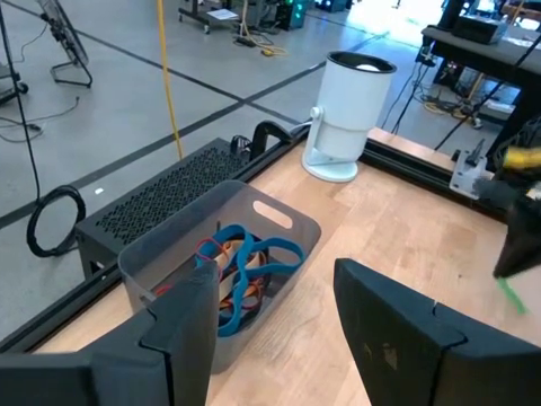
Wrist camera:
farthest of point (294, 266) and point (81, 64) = point (81, 64)
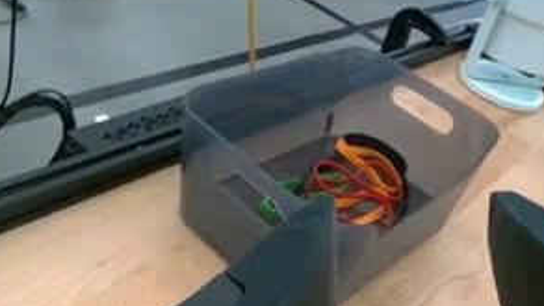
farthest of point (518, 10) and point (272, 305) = point (518, 10)
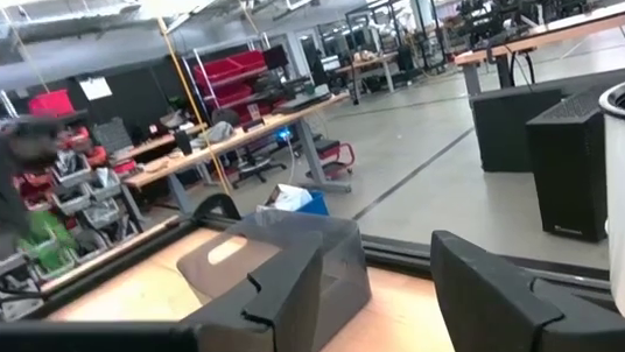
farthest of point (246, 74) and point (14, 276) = point (246, 74)
